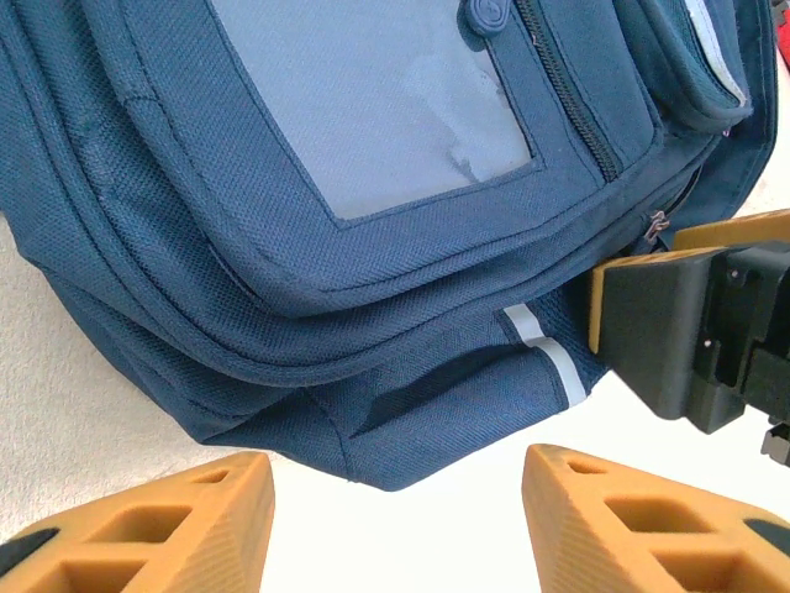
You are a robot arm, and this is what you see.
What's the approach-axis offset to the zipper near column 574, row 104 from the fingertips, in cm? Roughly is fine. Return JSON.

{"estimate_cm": 10}

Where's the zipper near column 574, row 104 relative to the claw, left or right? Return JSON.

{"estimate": "right"}

